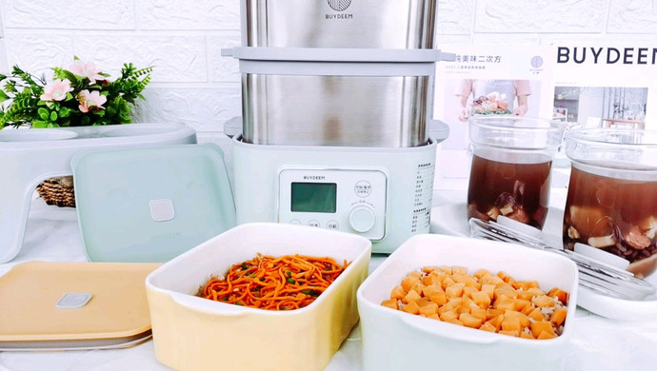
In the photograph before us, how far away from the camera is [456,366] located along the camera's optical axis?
0.39 m

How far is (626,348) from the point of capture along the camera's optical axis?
1.63 ft

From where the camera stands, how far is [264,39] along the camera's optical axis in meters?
0.62

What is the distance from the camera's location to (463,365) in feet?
1.26

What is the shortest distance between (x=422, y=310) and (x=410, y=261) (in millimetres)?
109

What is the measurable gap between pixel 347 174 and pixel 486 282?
0.72ft

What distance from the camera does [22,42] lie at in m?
0.96

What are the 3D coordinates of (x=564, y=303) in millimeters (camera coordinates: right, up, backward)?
(220, -111, -484)

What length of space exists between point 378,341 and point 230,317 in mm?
119

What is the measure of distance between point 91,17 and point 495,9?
2.43 ft

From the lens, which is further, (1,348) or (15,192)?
(15,192)

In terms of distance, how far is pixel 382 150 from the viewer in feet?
2.09

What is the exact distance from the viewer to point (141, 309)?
21.1 inches

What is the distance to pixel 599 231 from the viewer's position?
59 centimetres

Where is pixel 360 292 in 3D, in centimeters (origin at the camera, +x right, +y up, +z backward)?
(3, -9, -43)

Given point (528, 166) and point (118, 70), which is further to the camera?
point (118, 70)

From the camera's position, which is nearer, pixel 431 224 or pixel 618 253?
pixel 618 253

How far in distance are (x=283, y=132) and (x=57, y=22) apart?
1.92ft

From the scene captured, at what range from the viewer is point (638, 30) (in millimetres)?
944

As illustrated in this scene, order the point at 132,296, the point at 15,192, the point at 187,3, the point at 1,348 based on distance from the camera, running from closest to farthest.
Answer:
the point at 1,348 → the point at 132,296 → the point at 15,192 → the point at 187,3

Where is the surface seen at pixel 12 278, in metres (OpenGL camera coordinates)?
(-0.37, -0.11, -0.61)

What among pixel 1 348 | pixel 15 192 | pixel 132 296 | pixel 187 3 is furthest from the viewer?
pixel 187 3

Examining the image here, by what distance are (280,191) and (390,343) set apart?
293mm
